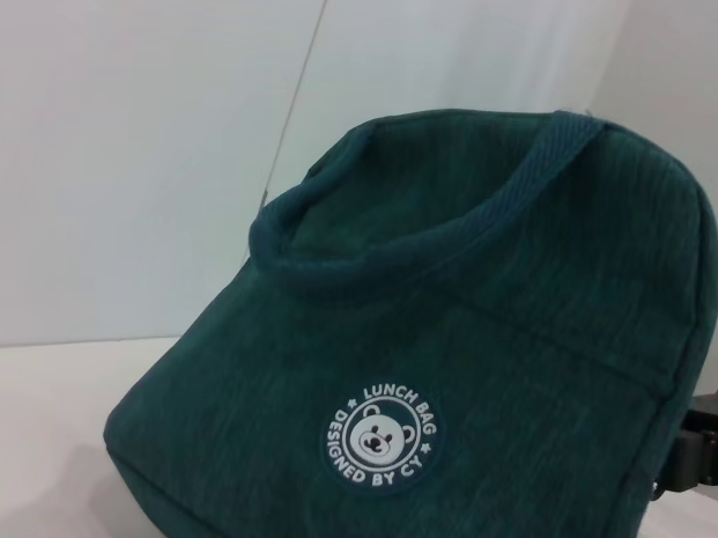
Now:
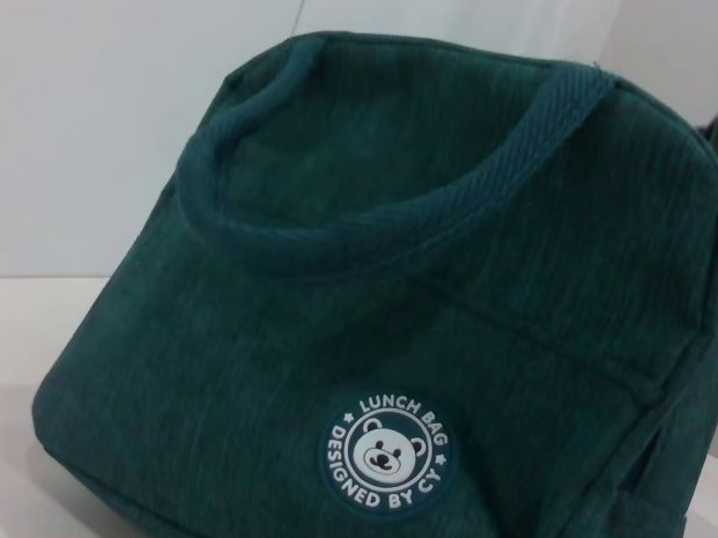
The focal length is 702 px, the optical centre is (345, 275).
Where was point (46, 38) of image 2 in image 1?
[59, 114]
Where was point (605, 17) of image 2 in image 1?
[595, 65]
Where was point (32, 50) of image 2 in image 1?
[46, 125]
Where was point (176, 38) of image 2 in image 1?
[182, 108]
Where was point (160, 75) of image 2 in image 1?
[167, 143]
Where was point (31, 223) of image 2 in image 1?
[43, 289]
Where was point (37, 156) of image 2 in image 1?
[49, 225]
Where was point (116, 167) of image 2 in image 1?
[124, 231]
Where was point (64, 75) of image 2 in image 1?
[75, 148]
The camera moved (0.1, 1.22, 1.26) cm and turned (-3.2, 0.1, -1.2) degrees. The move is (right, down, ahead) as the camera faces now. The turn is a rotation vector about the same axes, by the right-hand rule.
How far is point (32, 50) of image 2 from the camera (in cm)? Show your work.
In image 1: (46, 125)
Lens distortion: small
With the camera's turn undone = (46, 125) rotated by (3.2, -0.1, 1.2) degrees = (44, 77)
Disparity in y = 77 − 50 = 27 px
Pixels from centre = 77 − 275 = -198 px
Depth = (focal length × move down − pixels from centre × move ahead) / disparity = (702 × 1.22 − (-198) × 1.26) / 27 = (856.44 − (-249.48)) / 27 = 1105.92 / 27 = 41.0 cm
